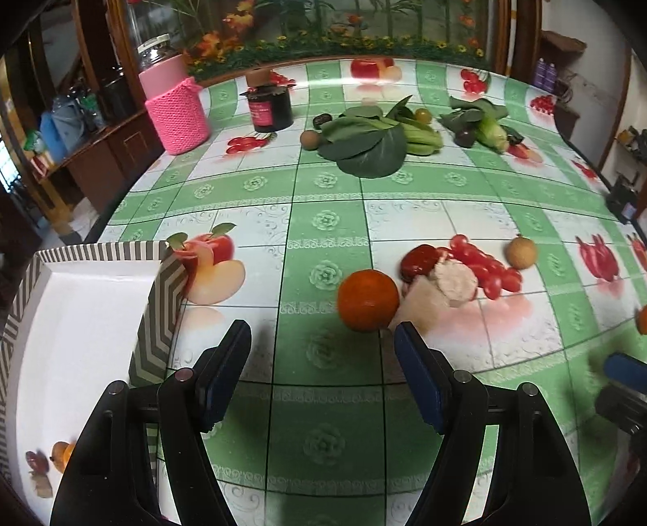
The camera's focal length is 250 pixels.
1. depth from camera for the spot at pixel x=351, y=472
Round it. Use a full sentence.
The photo places the spot at pixel x=351, y=472 at a depth of 4in.
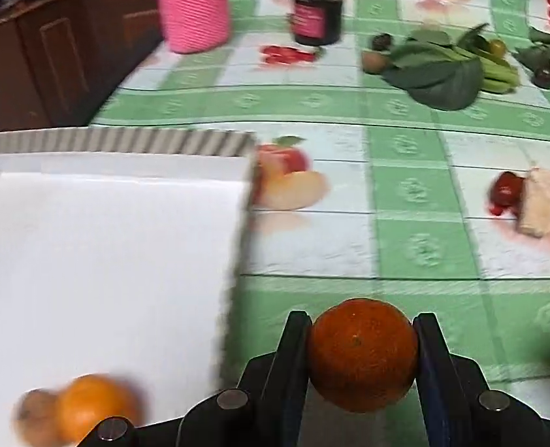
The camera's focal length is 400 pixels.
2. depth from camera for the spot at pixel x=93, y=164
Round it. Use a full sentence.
The photo places the spot at pixel x=93, y=164 at a depth of 10in.
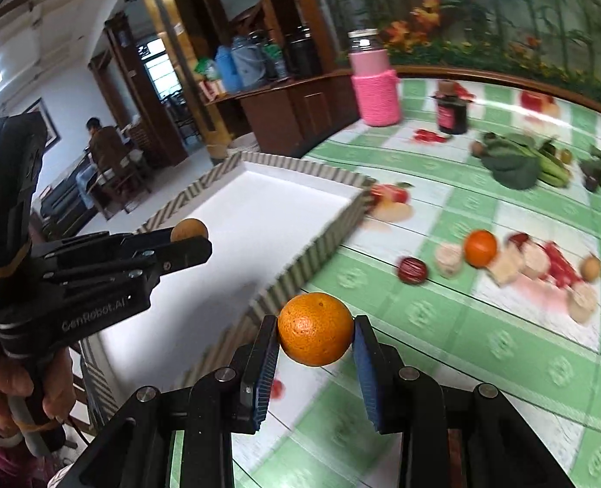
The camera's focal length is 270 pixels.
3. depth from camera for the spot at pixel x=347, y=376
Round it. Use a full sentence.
The photo places the spot at pixel x=347, y=376 at a depth of 6in.
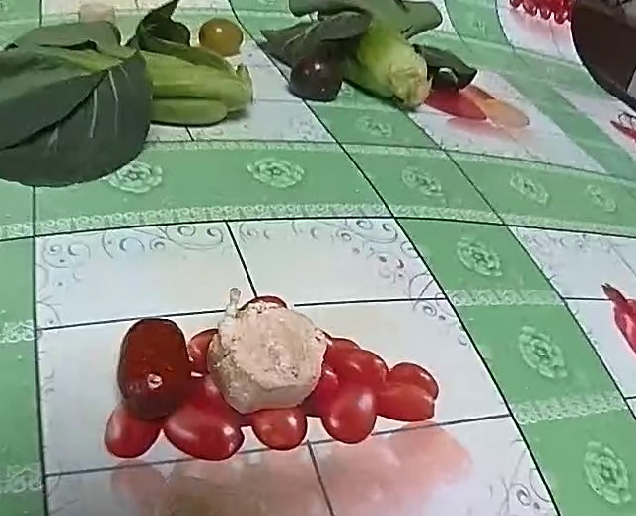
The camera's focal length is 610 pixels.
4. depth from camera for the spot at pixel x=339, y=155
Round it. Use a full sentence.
The photo places the spot at pixel x=339, y=155 at a depth of 11in.
